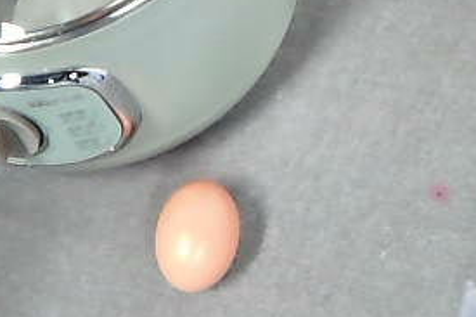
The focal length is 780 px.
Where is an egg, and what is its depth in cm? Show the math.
Position in the image: (199, 234)
Edges: (198, 181), (198, 291)
Size in the image = 291 - 181 = 110 px
True size: about 5.6 cm
Depth = focal length * true size / size in the image = 780 * 5.6 / 110 = 39.7 cm
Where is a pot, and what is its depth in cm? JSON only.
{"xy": [199, 56], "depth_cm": 37.6}
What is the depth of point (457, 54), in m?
0.44
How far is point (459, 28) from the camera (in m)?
0.45
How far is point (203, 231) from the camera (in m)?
0.38
